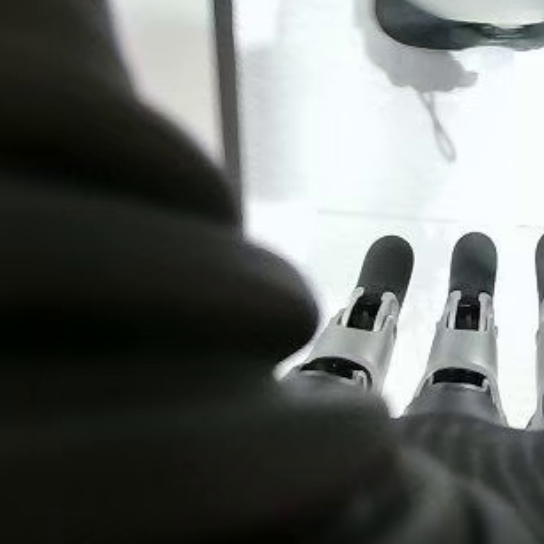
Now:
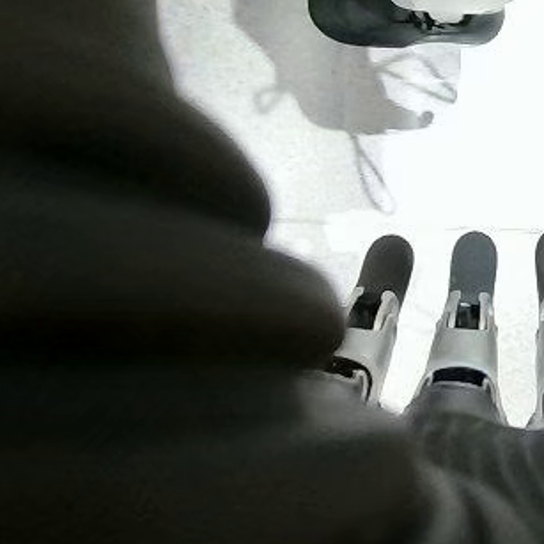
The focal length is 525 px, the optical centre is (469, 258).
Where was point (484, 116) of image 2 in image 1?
[540, 116]
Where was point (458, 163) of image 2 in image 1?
[512, 162]
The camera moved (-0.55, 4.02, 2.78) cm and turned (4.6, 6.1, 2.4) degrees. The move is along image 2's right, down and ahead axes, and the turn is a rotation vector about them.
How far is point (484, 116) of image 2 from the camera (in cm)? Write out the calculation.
In image 1: (540, 116)
Lens distortion: small
With the camera's turn undone = (540, 116) rotated by (-4.6, -6.1, -2.4) degrees = (478, 160)
Parallax in y = 160 - 116 = 44 px
Pixels from centre = 160 - 258 = -98 px
Depth = (focal length * move down - pixels from centre * move ahead) / parallax = (525 * 4.02 - (-98) * 2.78) / 44 = (2110.5 - (-272.44)) / 44 = 2382.94 / 44 = 54.2 cm
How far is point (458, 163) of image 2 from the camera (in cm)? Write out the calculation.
In image 1: (512, 162)
Lens distortion: small
With the camera's turn undone = (512, 162) rotated by (-4.6, -6.1, -2.4) degrees = (453, 205)
Parallax in y = 205 - 163 = 42 px
Pixels from centre = 205 - 258 = -53 px
Depth = (focal length * move down - pixels from centre * move ahead) / parallax = (525 * 4.02 - (-53) * 2.78) / 42 = (2110.5 - (-147.34)) / 42 = 2257.84 / 42 = 53.8 cm
